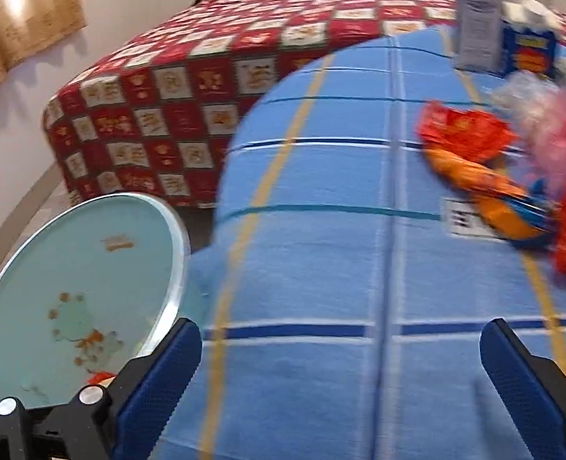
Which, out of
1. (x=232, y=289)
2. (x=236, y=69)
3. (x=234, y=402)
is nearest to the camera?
(x=234, y=402)

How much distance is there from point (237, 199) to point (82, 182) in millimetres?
979

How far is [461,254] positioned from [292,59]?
0.572 meters

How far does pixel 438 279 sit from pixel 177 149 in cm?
79.9

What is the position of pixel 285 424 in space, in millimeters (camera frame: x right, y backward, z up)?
(-1, -127, -79)

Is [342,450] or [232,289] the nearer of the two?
[342,450]

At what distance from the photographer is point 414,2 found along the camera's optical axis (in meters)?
0.650

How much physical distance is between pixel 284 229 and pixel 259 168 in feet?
0.229

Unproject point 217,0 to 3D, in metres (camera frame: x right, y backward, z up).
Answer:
(-0.355, -1.394, 1.077)

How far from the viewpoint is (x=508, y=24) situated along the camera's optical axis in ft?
0.928

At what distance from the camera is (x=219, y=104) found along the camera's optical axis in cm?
72.4

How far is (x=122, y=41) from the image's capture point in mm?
2030

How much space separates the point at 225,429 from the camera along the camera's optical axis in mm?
140

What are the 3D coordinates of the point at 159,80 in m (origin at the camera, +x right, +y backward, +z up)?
(-0.289, -0.707, 0.329)

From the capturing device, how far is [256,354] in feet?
0.494

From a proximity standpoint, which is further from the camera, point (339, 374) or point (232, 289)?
point (232, 289)

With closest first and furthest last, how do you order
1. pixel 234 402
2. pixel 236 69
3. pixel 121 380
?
pixel 121 380 < pixel 234 402 < pixel 236 69

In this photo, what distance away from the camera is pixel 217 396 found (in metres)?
0.151

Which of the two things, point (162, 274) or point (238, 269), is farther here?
point (162, 274)

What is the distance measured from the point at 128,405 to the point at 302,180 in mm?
178

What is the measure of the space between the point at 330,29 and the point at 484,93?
39.4 centimetres

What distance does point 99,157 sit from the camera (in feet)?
3.019

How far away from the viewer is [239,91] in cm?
69.1
